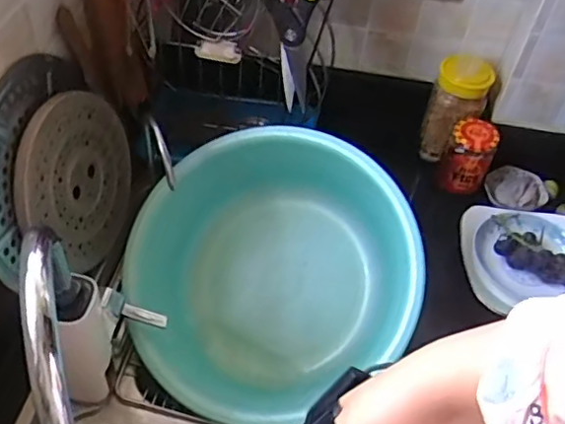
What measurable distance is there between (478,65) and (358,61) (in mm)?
188

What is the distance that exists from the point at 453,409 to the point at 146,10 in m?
0.59

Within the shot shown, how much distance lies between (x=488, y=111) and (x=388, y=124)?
0.649 feet

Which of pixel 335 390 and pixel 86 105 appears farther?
pixel 86 105

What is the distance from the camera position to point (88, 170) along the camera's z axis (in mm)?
750

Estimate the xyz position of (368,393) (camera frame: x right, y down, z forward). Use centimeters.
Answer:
(6.2, 13.2, 43.1)

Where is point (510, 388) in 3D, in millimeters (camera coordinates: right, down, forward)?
(131, 101, 343)

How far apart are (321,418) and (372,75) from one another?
656 millimetres

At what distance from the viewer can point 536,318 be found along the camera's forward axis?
36.4 cm

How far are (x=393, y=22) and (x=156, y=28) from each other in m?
0.35

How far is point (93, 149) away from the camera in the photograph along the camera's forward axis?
755 mm

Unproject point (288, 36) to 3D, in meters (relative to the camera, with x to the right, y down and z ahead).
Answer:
(0.007, -0.210, 0.704)

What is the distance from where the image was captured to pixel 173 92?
3.195 ft

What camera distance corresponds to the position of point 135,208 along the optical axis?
0.88 m

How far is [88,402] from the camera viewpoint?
698 millimetres

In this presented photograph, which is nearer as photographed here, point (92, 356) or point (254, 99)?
point (92, 356)

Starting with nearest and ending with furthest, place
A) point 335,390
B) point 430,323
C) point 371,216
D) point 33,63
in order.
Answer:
point 335,390 → point 33,63 → point 371,216 → point 430,323

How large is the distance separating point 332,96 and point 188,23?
1.059 feet

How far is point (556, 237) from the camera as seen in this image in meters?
0.85

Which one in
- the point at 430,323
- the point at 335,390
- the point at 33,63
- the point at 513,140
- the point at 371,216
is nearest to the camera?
the point at 335,390

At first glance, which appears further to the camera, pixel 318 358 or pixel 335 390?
pixel 318 358

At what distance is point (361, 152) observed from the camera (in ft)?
2.50

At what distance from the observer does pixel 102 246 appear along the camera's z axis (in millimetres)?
796
